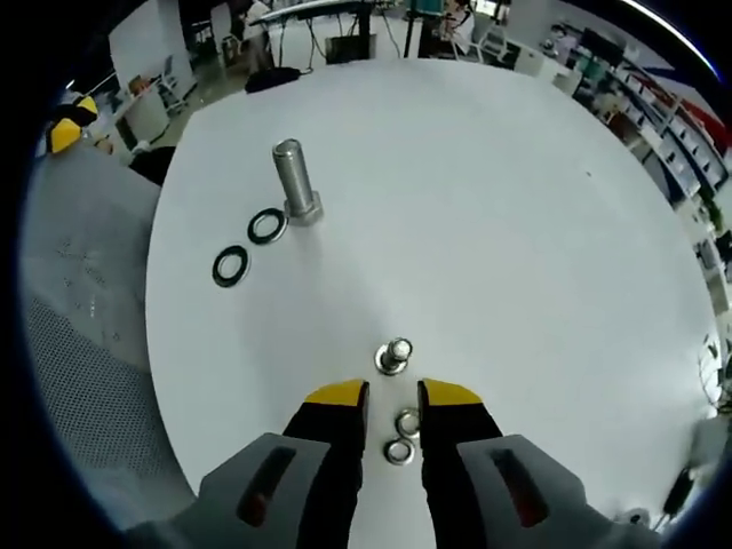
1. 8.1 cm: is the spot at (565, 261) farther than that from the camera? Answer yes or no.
yes
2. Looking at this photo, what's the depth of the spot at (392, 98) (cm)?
~28.9 cm
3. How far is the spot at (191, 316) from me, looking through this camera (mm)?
~144 mm
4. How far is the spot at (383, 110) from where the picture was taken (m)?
~0.270 m
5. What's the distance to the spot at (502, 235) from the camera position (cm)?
~18.9 cm
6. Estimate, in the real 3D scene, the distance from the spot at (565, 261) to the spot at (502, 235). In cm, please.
~7.4 cm
